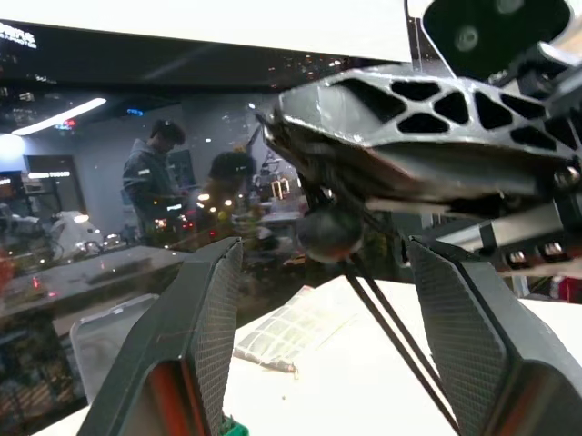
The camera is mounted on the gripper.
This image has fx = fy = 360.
1. I need to know if the dark bead at (327,232) is closer than 48 mm to the camera.
A) No B) Yes
A
2. Is the distance from the camera to the surface at (418,259) greater than the distance to the surface at (504,339)?
A) Yes B) No
A
3. For the surface at (168,320) and the surface at (265,338), whose distance to the camera is larger?
A) the surface at (265,338) B) the surface at (168,320)
A
4. Can you tell how far the surface at (420,174) is from the camera?
A) 77 mm B) 50 mm
A
5. Tell me the distance from the viewpoint to the surface at (480,268).
A) 33 mm B) 79 mm C) 51 mm D) 122 mm
B
6. Where along the depth axis is the surface at (276,407), counting from the camera?
A) 439 mm B) 240 mm
A
7. Not the pixel distance, the real one: how far is the dark bead at (327,232) from the surface at (418,259)?
A) 7 mm B) 30 mm C) 14 mm
B
